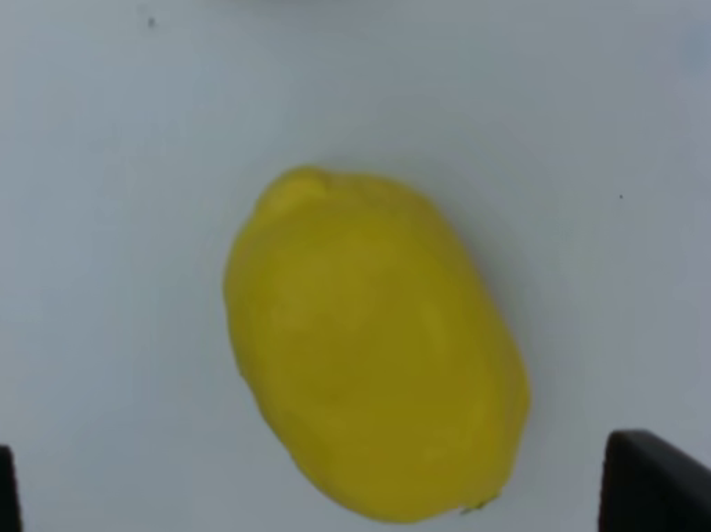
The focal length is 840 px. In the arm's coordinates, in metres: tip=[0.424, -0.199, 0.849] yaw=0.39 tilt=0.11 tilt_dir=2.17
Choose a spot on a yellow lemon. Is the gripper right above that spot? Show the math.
Yellow lemon: pixel (378, 348)
Going straight down, the gripper lands at: (292, 325)
Gap right in the image ≈ 0.018 m
Gap up in the image ≈ -0.005 m
Image right, in the arm's axes = (cos(yaw), sin(yaw)) = (cos(0.39), sin(0.39)) = (0.925, 0.380)
Image up, in the arm's axes = (-sin(yaw), cos(yaw)) = (-0.380, 0.925)
Move = gap right * image right + gap up * image up = 0.018 * (0.925, 0.380) + (-0.005) * (-0.380, 0.925) = (0.019, 0.002) m
Target = tip + move = (0.424, -0.199) + (0.019, 0.002) = (0.443, -0.197) m
Distance to move = sqrt(0.019^2 + 0.002^2) = 0.019 m
Lined up (within 0.02 m)? 0.019 < 0.02, so yes
